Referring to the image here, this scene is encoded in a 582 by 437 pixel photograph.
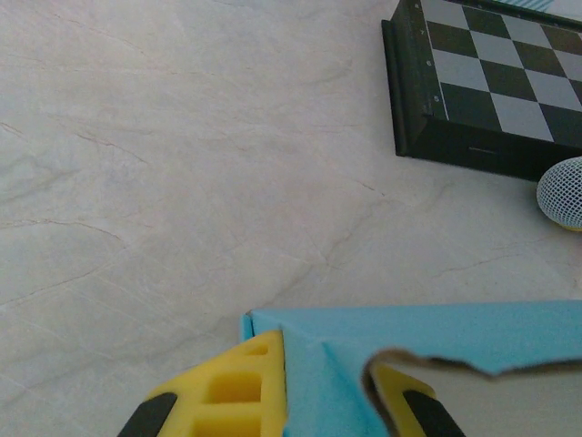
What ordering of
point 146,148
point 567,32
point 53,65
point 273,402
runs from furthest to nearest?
1. point 567,32
2. point 53,65
3. point 146,148
4. point 273,402

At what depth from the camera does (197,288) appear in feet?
0.630

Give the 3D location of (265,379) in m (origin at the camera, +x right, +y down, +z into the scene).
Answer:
(-0.004, 0.031, 0.069)

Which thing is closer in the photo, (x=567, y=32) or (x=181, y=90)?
(x=181, y=90)

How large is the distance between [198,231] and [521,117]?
0.783 feet

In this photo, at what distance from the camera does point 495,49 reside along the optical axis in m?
0.294

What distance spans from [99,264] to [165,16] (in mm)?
230

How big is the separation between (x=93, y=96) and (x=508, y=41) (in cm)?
33.9

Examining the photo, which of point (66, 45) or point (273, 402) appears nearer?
point (273, 402)

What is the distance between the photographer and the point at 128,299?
18.3 centimetres

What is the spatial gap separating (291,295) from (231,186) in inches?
3.14

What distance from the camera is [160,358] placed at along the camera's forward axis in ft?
0.563

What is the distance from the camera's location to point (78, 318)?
17.4 centimetres

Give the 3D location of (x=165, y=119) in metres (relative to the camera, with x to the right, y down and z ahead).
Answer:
(-0.084, -0.069, 0.247)

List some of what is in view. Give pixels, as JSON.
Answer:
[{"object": "blue wall", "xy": [436, 337]}]

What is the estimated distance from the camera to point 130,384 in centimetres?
16.4

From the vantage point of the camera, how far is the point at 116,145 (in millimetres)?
229

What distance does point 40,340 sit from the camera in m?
0.166
